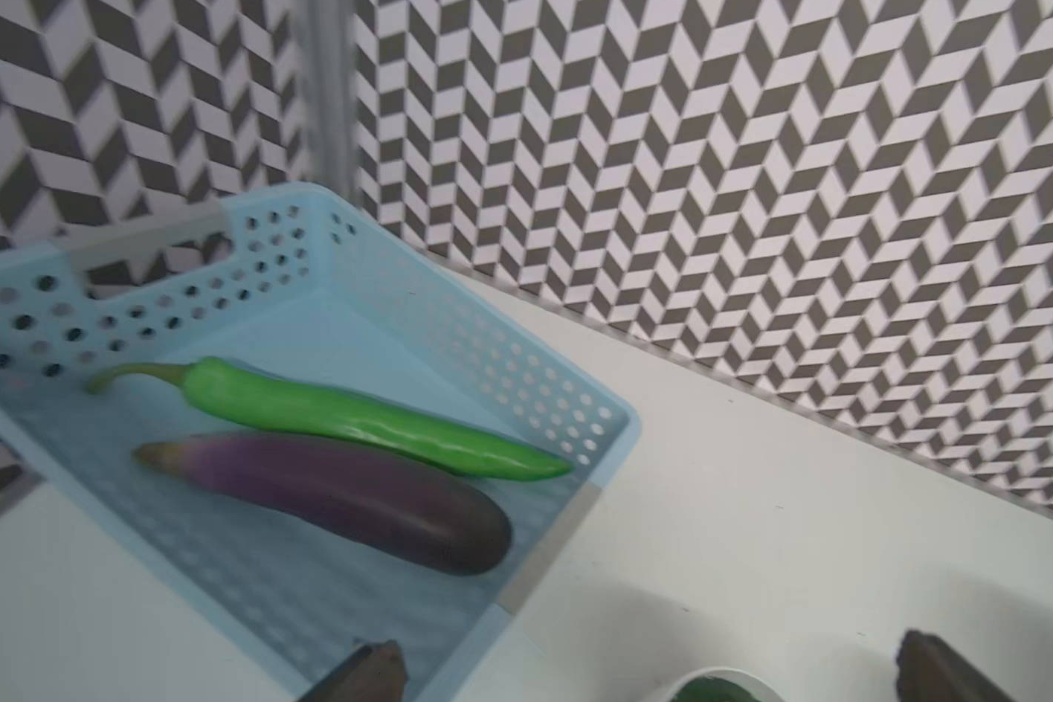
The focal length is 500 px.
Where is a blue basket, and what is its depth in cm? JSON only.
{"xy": [325, 305], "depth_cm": 41.2}
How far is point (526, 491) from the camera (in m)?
0.352
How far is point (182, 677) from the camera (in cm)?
23.6
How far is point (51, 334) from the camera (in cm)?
27.3
